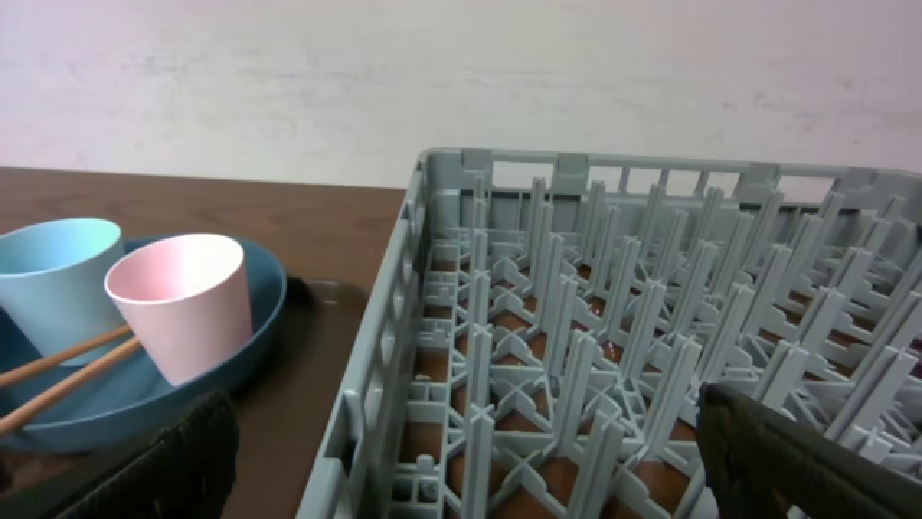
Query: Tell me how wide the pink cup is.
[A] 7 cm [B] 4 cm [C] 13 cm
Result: [A] 7 cm
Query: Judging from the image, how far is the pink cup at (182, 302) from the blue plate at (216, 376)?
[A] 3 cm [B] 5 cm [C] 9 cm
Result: [B] 5 cm
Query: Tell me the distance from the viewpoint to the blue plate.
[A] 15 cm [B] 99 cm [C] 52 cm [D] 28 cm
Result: [D] 28 cm
